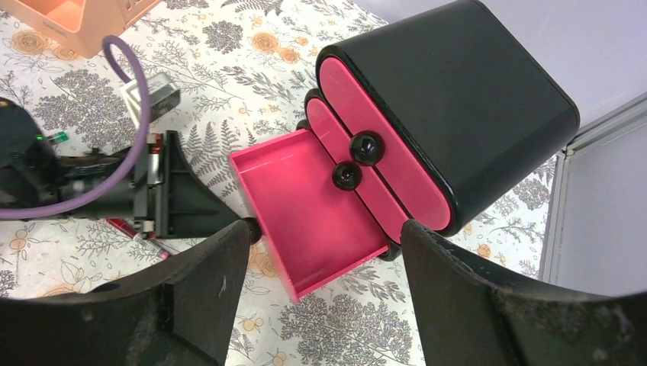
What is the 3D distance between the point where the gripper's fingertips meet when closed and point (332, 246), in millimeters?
242

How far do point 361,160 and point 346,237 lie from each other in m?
0.143

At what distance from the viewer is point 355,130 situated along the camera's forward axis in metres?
0.302

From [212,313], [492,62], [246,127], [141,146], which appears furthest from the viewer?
[246,127]

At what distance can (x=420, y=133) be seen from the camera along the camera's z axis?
25.7cm

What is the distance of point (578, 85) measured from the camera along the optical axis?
536 millimetres

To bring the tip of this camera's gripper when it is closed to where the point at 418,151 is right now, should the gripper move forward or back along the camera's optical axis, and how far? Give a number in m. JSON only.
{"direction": "forward", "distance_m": 0.102}

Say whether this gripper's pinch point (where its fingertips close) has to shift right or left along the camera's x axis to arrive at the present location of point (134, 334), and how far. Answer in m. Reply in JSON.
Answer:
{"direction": "left", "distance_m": 0.035}

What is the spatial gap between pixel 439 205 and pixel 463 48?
0.160 m

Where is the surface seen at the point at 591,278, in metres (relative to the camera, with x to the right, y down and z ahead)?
(0.367, 0.127, 0.452)

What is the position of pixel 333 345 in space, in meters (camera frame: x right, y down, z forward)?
(0.007, 0.173, 0.357)

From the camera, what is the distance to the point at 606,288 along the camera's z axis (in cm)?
42.7

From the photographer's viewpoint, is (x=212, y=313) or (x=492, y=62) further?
(x=492, y=62)

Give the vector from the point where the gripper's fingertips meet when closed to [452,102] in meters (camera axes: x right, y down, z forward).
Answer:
(0.107, -0.089, 0.128)

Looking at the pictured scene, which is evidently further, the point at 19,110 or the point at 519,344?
the point at 19,110

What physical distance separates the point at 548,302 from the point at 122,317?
0.234ft

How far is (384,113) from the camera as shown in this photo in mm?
261

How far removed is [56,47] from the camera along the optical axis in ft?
1.337

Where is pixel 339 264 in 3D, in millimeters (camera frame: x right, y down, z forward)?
(14, 89, 378)

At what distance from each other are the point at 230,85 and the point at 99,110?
0.160 m

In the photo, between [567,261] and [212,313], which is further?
[567,261]

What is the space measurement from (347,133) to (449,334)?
0.246m

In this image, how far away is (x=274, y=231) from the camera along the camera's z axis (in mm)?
379

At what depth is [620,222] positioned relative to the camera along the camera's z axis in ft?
1.493

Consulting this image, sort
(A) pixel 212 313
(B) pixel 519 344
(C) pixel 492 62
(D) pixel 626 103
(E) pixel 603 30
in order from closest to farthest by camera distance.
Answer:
(B) pixel 519 344 < (A) pixel 212 313 < (C) pixel 492 62 < (E) pixel 603 30 < (D) pixel 626 103

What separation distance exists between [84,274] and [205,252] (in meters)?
0.309

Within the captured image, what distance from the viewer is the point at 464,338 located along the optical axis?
0.082 metres
